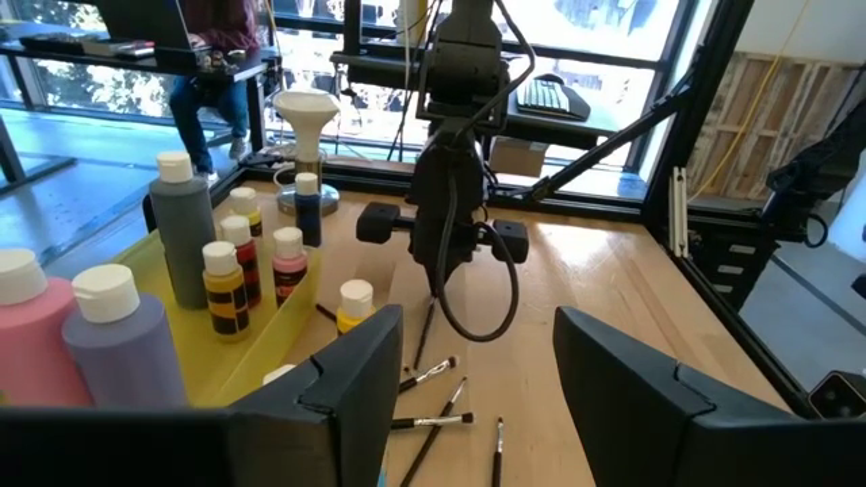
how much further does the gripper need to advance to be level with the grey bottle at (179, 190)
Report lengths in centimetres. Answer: 30.0 centimetres from the fingertips.
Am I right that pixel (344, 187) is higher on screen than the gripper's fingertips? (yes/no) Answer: Yes.
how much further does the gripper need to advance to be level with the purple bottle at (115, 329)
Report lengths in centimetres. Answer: 11.5 centimetres from the fingertips.
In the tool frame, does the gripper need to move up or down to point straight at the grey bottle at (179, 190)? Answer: To aim directly at the grey bottle at (179, 190), the end effector must shift, in its own frame, down.
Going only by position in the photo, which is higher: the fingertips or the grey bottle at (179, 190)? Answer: In the photo, the grey bottle at (179, 190) appears higher than the fingertips.
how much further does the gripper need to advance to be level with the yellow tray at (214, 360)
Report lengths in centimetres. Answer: 25.0 centimetres from the fingertips.
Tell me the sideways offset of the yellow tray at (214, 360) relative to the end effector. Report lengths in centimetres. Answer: Roughly 22.0 centimetres left for the yellow tray at (214, 360).
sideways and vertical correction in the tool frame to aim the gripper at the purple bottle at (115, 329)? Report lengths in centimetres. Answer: In gripper coordinates, pointing the fingers straight at the purple bottle at (115, 329) calls for a shift of 19.0 centimetres left and 7.0 centimetres down.
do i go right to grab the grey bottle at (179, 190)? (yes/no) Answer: no
